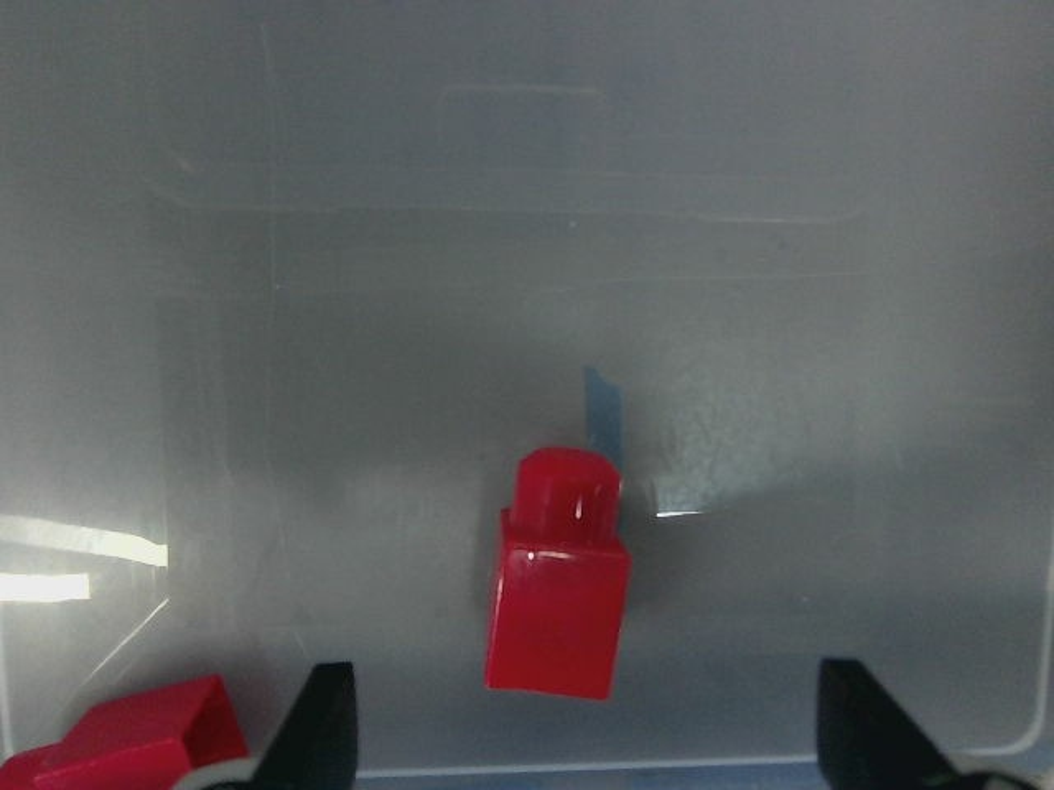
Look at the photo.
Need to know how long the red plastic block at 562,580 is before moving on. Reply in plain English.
Looks like 5.9 cm.
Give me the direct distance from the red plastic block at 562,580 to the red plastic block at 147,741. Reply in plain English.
Straight line: 10.7 cm.
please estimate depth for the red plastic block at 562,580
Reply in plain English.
That's 18.2 cm.
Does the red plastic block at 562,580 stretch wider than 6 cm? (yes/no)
no
